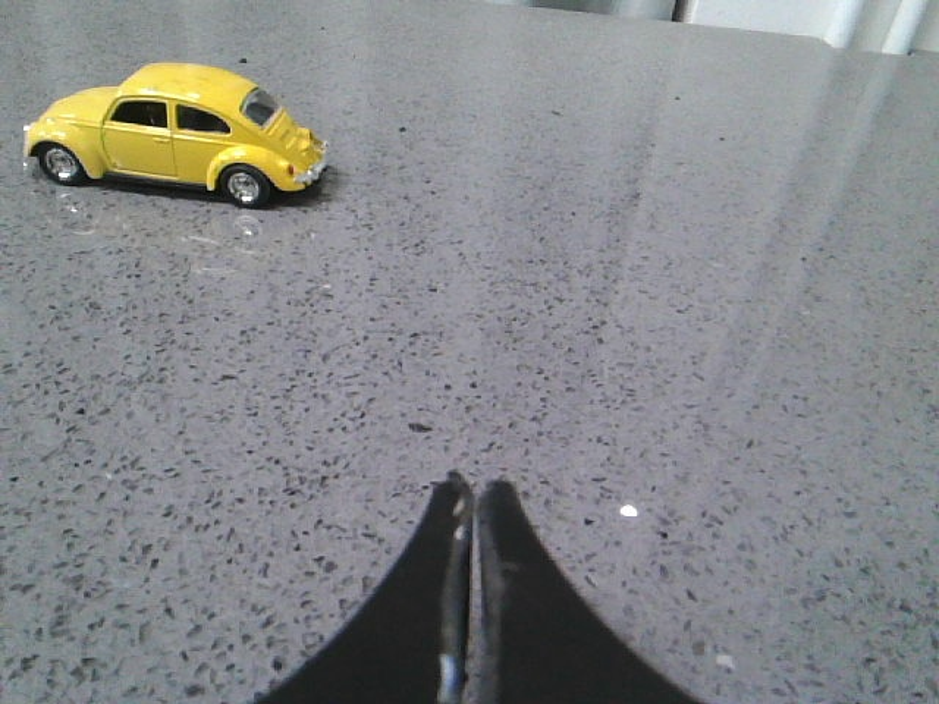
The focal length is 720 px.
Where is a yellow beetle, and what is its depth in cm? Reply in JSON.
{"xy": [173, 132], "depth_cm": 26.3}
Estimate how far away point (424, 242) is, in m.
0.268
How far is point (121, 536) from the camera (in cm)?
15.5
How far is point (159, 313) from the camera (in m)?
0.218
